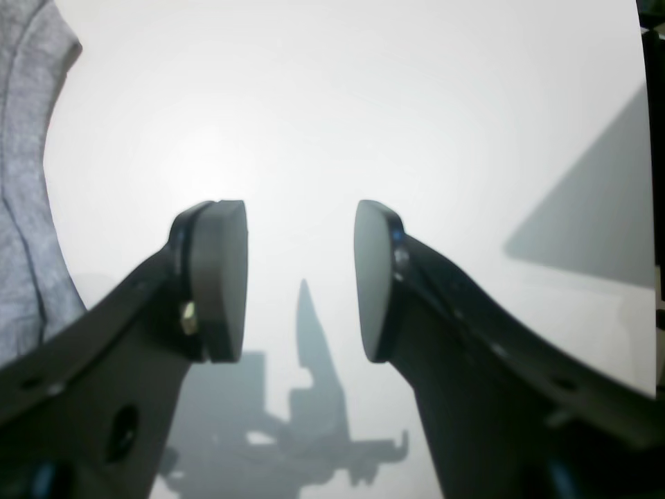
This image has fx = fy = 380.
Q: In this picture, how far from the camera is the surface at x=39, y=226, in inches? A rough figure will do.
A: 7 in
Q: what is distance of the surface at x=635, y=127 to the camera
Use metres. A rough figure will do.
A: 0.29 m
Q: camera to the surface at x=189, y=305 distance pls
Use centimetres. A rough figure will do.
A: 8 cm
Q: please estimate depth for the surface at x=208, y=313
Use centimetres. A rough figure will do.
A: 8 cm
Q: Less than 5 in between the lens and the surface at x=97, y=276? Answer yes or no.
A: no
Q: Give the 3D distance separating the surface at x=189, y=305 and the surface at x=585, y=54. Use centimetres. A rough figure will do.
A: 33 cm
